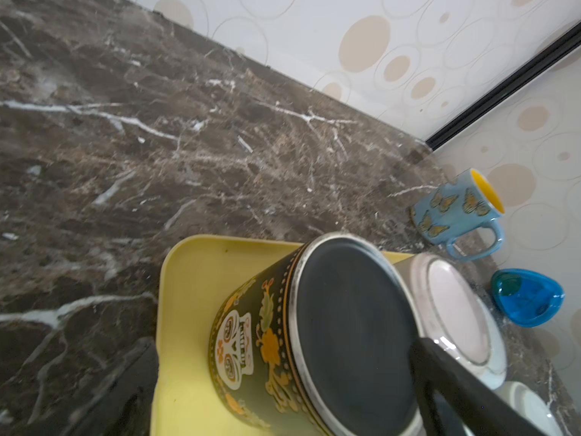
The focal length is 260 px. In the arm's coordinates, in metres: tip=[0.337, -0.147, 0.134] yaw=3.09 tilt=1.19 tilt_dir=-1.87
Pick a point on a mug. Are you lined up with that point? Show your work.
Mug: at (464, 206)
Where the gripper would land if lowered straight down: (190, 385)
Offset right in the picture ≈ 0.356 m
Offset up in the picture ≈ 0.231 m
Picture right, in the arm's axes = (cos(yaw), sin(yaw)) = (cos(3.09), sin(3.09)) = (-0.999, 0.052)
Picture up, in the arm's axes = (-sin(yaw), cos(yaw)) = (-0.052, -0.999)
Move = offset right × picture right + offset up × picture up = 0.356 × (-0.999, 0.052) + 0.231 × (-0.052, -0.999) = (-0.368, -0.212) m
Goal = tip + move = (0.337, -0.147) + (-0.368, -0.212) = (-0.031, -0.359) m
Length of the move = √((-0.368)² + (-0.212)²) = 0.425 m
Lined up (within 0.02 m)? 0.425 ≥ 0.02, so no
